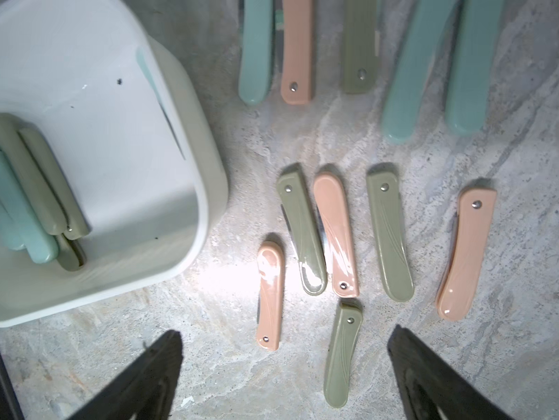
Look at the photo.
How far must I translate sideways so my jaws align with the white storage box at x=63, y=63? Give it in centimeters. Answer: My estimate is 17.3 centimetres left.
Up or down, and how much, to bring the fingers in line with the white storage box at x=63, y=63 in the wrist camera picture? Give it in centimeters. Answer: Just 10.0 centimetres up.
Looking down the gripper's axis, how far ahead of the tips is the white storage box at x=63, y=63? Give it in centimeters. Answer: That'd be 14.8 centimetres.
